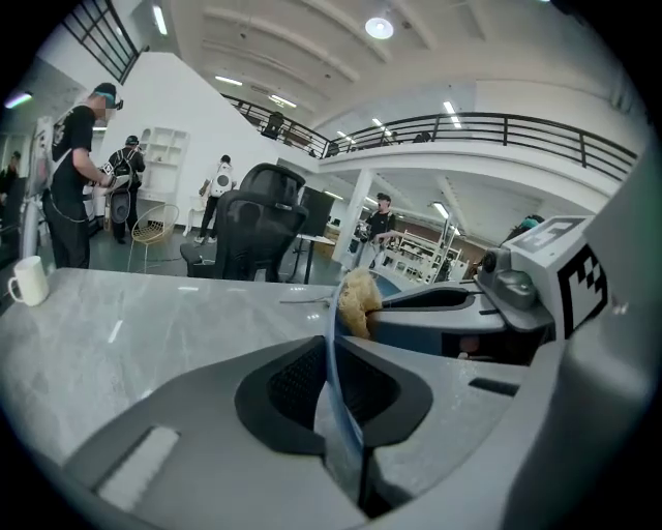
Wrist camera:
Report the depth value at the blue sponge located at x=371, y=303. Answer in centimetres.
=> blue sponge not visible
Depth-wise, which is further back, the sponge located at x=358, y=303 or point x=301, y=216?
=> point x=301, y=216
